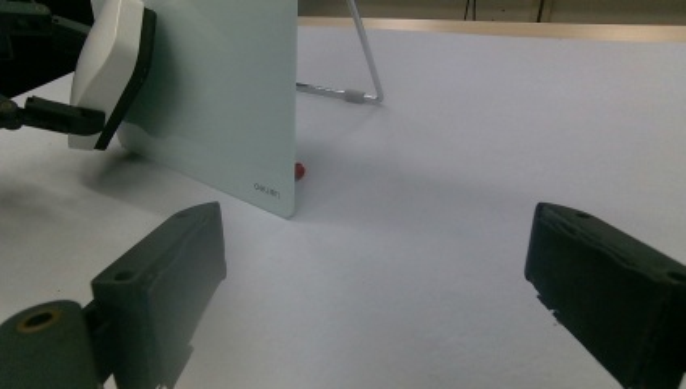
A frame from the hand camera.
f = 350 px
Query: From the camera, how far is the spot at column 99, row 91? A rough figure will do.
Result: Approximately 0.23 metres.
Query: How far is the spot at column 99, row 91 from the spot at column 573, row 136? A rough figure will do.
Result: Approximately 0.32 metres.
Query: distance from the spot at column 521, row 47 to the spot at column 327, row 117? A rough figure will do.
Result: Approximately 0.22 metres.
